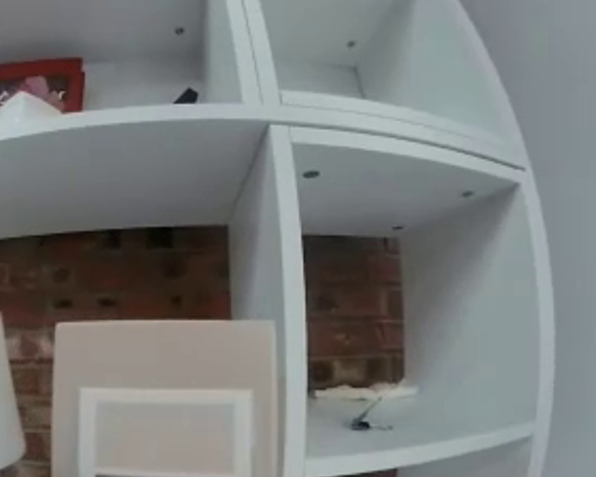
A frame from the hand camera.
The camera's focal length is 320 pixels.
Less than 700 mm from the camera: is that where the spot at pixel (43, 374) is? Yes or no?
yes

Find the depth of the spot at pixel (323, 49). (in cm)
I'd estimate 59.3 cm.

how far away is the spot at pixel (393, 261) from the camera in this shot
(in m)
0.637 m or so.

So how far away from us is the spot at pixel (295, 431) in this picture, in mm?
About 197 mm from the camera.

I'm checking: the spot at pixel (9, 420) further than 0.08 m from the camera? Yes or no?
yes

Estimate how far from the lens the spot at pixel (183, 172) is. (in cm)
31.0 cm from the camera.

